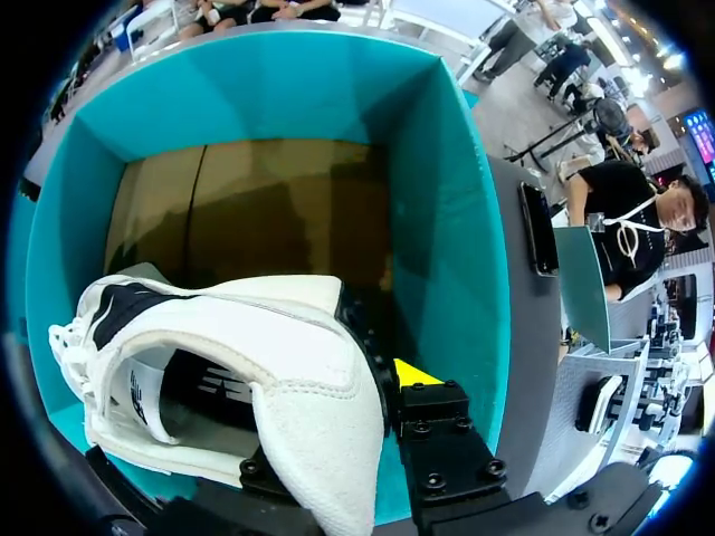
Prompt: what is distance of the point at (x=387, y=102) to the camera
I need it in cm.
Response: approximately 17.3 cm

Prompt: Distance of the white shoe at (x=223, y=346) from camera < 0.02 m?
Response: nope

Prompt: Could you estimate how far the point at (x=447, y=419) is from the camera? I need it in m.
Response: approximately 0.069 m

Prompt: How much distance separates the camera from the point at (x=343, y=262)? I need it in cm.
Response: approximately 21.7 cm

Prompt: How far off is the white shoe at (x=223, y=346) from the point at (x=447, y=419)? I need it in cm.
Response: approximately 7.5 cm

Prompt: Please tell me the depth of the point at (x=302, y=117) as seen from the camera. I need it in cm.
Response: approximately 18.5 cm

